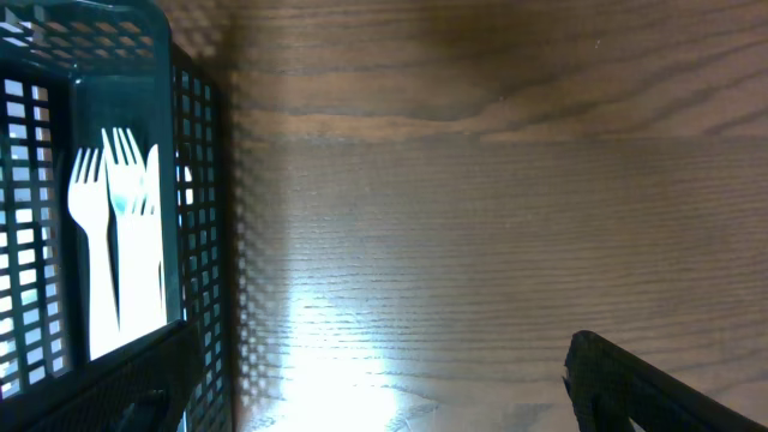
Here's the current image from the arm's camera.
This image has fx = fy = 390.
<question>What two moves in the plane normal to the approach direction would put the TCP in line with the black basket at (97,72)?</question>
<answer>Left: 183 mm, up: 51 mm</answer>
<question>Which way to the fork at (87,196) from the tool tip, left or right?</question>
<answer>Left</answer>
<question>How far forward of the tool tip is the fork at (87,196), along the tool axis?</question>
<answer>161 mm</answer>
